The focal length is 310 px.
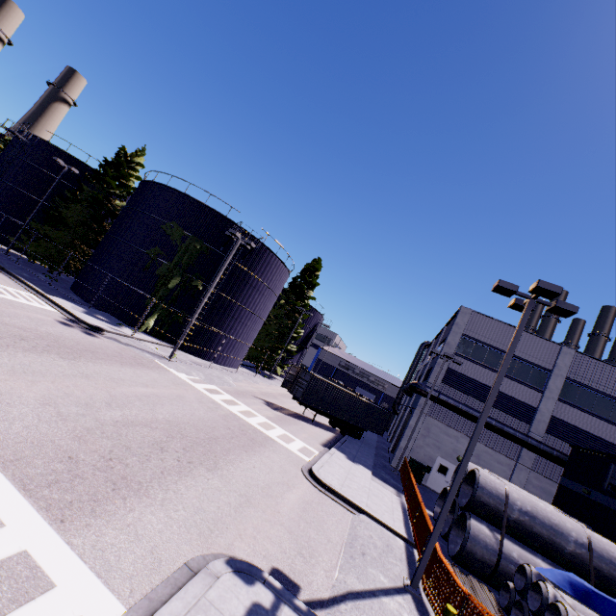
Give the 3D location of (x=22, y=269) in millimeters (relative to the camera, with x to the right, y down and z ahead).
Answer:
(-24047, -3285, 25953)

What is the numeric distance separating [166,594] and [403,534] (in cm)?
1037

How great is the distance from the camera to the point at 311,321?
50375 mm

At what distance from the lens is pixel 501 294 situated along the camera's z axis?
1109cm

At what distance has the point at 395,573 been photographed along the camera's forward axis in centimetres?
952

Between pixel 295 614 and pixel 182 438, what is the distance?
273 inches

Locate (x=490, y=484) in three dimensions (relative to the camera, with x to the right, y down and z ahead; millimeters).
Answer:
(8166, 7907, 13789)

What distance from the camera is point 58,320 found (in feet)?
57.2

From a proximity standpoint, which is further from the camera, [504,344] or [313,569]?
[504,344]

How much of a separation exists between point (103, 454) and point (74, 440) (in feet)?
2.70

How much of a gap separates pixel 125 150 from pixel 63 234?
10871 millimetres

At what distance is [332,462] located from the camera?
17.1m

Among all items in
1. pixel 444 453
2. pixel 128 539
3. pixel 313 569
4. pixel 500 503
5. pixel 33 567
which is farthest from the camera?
pixel 444 453

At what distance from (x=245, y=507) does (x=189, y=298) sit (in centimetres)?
2068

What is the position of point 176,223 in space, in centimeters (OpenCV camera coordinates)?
(-1137, -729, 2666)

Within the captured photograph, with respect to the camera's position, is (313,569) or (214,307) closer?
(313,569)

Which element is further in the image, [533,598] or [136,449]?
[533,598]

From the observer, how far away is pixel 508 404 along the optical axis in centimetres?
2484

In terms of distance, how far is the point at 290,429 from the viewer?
67.2ft

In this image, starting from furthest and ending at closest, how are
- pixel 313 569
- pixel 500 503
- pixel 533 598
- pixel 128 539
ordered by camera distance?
1. pixel 500 503
2. pixel 533 598
3. pixel 313 569
4. pixel 128 539

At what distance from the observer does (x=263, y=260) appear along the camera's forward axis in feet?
98.7

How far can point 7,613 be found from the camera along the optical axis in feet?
13.0

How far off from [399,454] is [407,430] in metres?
2.02
